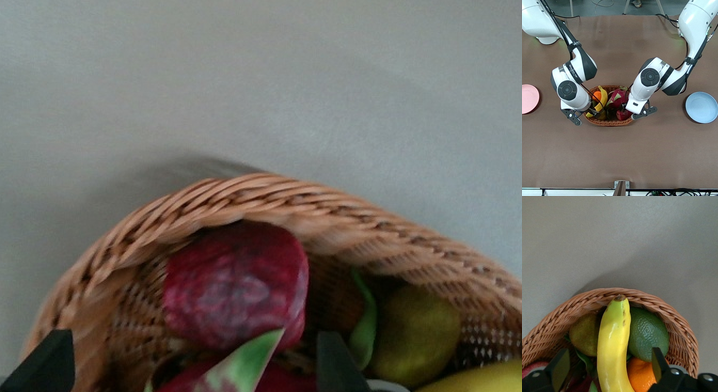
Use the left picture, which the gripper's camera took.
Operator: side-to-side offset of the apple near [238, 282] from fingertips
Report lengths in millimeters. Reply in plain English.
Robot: For the fingers to line up with the apple near [238, 282], the hand should shift 19 mm to the right.
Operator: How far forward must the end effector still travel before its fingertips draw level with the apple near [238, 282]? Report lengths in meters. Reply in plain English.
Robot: For the fingertips to be even with the apple near [238, 282], the arm must advance 0.041 m.
